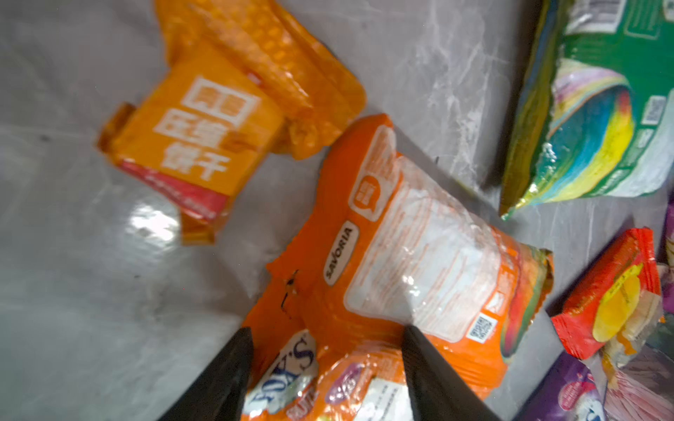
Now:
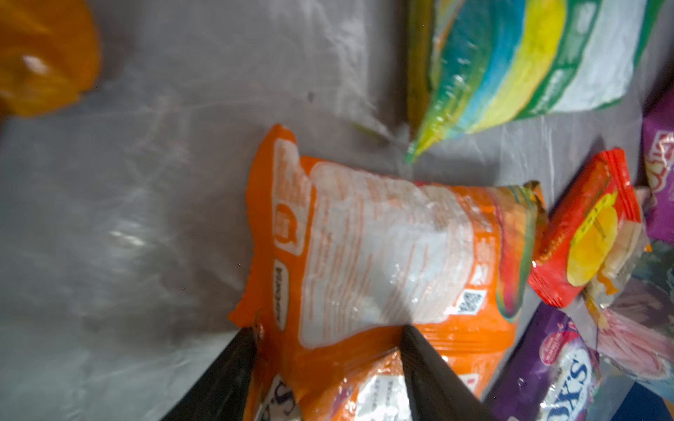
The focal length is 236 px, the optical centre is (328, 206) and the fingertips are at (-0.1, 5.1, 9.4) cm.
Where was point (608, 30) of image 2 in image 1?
[659, 147]
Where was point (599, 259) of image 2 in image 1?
[621, 321]
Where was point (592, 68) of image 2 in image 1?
[642, 171]
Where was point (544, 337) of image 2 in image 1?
[563, 384]
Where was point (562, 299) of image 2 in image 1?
[583, 351]
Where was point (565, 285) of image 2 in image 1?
[590, 339]
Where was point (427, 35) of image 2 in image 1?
[538, 133]
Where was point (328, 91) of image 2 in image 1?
[448, 157]
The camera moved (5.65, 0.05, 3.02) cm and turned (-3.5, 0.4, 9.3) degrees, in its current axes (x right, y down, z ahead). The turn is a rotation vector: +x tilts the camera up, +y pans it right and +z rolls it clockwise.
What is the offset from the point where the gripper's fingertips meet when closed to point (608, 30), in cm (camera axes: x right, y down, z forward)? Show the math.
Same point in image 1: (659, 147)
Lens distortion: small, but non-square pixels can throw off triangulation
Depth by eye ≈ 9.7 cm
Right of the camera ≈ 11.6 cm
Down from the camera ≈ -6.7 cm
From the fingertips = (right, down, depth) − fingertips = (11.6, -6.7, 9.7) − (-0.1, 5.1, 9.4) = (11.7, -11.8, 0.3) cm
If I closed now, would that point be between the fingertips? no
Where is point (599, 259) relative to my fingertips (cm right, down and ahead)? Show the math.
Same point in image 1: (621, 321)
Lens distortion: small
Corrected for the turn = (621, 321) rotated by (3.5, -0.4, -9.3) degrees = (624, 256)
Parallax in x = 624 − 599 = 25 px
Pixels from centre = 624 − 328 = 296 px
Depth = (focal length × move right − pixels from centre × move ahead) / parallax = (236 × 5.65 − 296 × 3.02) / 25 = (1333.4 − 893.92) / 25 = 439.48 / 25 = 17.6 cm
Right of the camera ≈ 20.2 cm
Down from the camera ≈ 3.6 cm
From the fingertips = (right, down, depth) − fingertips = (20.2, 3.6, 17.6) − (-0.1, 5.1, 9.4) = (20.3, -1.5, 8.2) cm
If I closed now, would that point be between the fingertips? no
